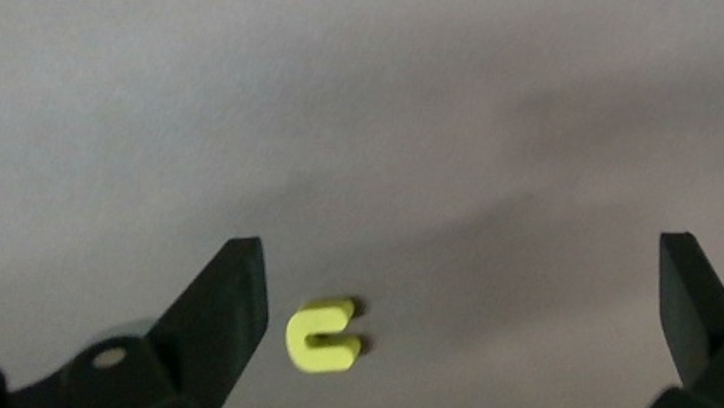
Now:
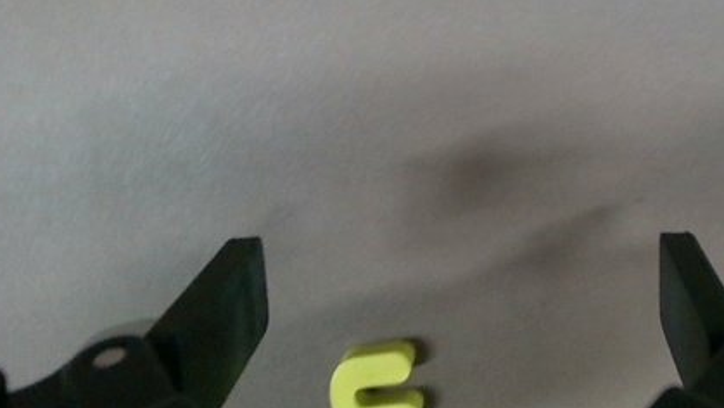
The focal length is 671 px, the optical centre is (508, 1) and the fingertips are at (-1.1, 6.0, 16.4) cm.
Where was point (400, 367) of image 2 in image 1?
[339, 319]
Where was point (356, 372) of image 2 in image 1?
[306, 321]
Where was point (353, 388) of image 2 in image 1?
[303, 333]
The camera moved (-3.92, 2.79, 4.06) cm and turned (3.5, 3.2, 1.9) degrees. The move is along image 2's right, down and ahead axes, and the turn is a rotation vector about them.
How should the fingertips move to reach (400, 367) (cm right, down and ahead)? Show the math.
In image 1: (339, 319)
Lens distortion: small
With the camera's turn undone = (339, 319) rotated by (-3.5, -3.2, -1.9) degrees = (304, 383)
Disparity in x = 304 - 400 = -96 px
Pixels from centre = 304 - 508 = -204 px
Depth = (focal length * move right - pixels from centre * move ahead) / disparity = (671 * (-3.92) - (-204) * 4.06) / (-96) = (-2630.32 - (-828.24)) / (-96) = -1802.08 / (-96) = 18.8 cm
Right of the camera: about -3.1 cm
Down from the camera: about 10.4 cm
Offset = (right, down, depth) - fingertips = (-3.1, 10.4, 18.8) - (-1.1, 6.0, 16.4) = (-2.0, 4.4, 2.4) cm
Is that point where the fingertips would close? no
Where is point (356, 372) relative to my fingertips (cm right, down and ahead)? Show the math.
In image 1: (306, 321)
Lens distortion: small
With the camera's turn undone = (306, 321) rotated by (-3.5, -3.2, -1.9) degrees = (269, 387)
Disparity in x = 269 - 356 = -87 px
Pixels from centre = 269 - 508 = -239 px
Depth = (focal length * move right - pixels from centre * move ahead) / disparity = (671 * (-3.92) - (-239) * 4.06) / (-87) = (-2630.32 - (-970.34)) / (-87) = -1659.98 / (-87) = 19.1 cm
Right of the camera: about -4.4 cm
Down from the camera: about 10.7 cm
Offset = (right, down, depth) - fingertips = (-4.4, 10.7, 19.1) - (-1.1, 6.0, 16.4) = (-3.3, 4.7, 2.7) cm
Is that point where the fingertips would close? no
